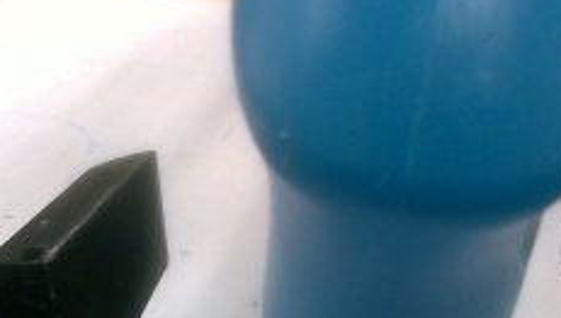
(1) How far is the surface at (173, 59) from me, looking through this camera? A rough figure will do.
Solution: ~37 cm
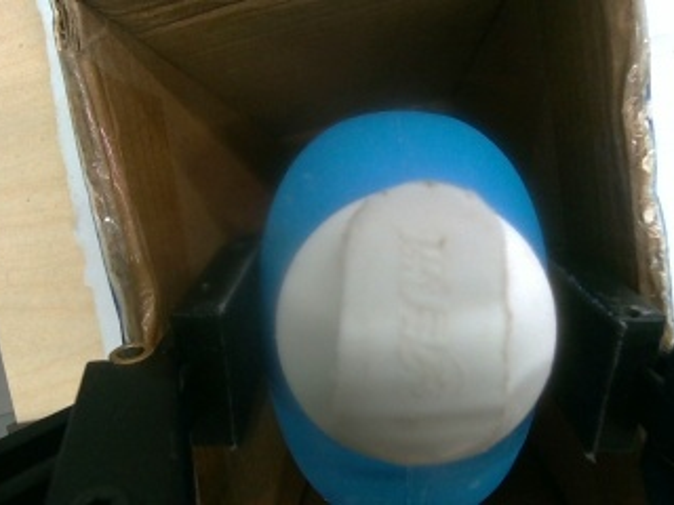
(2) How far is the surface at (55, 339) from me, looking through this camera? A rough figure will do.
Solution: ~29 cm
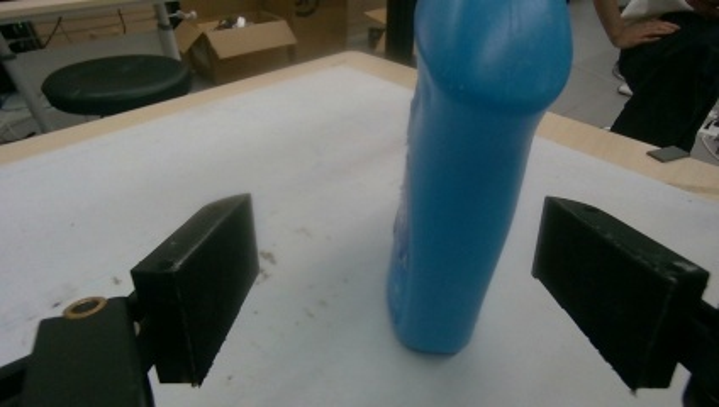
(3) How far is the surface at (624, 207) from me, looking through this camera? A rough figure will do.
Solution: ~31 cm
